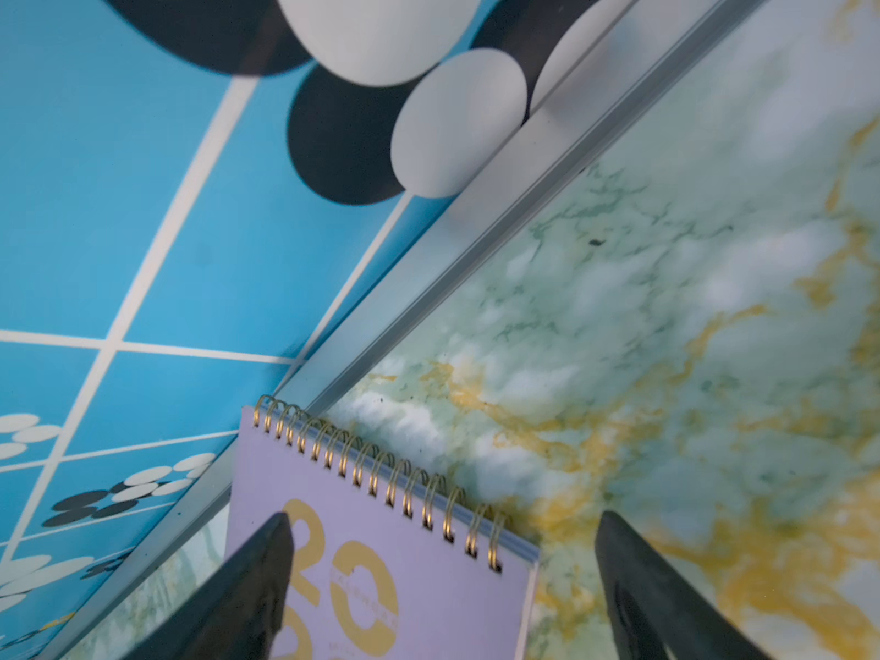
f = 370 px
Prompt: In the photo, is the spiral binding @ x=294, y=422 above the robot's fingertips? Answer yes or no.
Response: yes

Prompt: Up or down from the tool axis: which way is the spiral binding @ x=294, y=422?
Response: down

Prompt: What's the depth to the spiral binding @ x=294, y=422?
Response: 16.4 centimetres

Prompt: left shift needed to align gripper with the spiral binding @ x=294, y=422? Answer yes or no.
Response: yes

